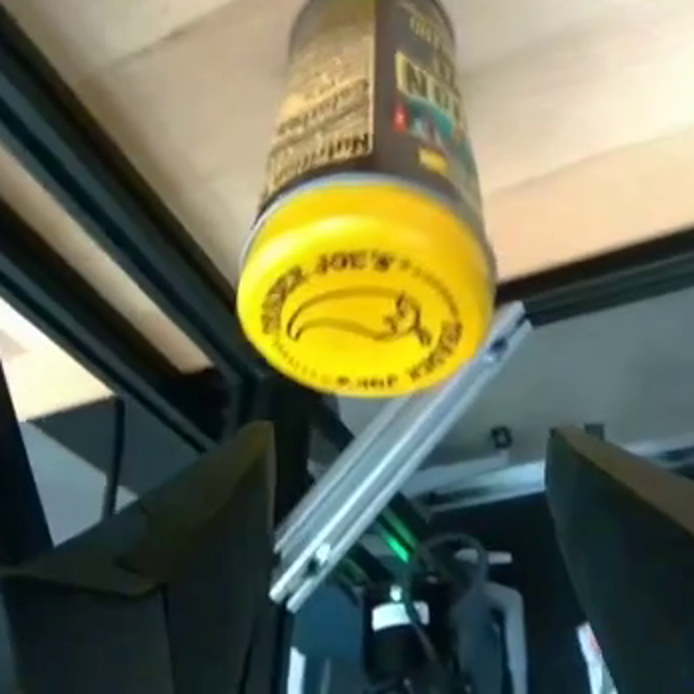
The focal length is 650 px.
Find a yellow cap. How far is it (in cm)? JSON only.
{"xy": [367, 283], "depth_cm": 11.9}
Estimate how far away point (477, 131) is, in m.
0.214
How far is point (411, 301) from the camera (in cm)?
12.0
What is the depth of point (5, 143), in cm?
19.9
